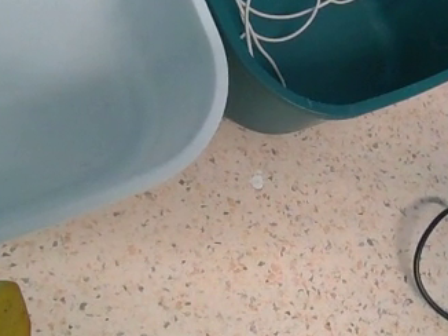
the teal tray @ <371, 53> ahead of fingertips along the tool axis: 25.2cm
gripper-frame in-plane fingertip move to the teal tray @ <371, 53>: Right: 4.9cm and down: 4.4cm
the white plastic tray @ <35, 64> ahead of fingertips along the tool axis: 15.5cm
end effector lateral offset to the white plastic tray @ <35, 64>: Left: 11.6cm
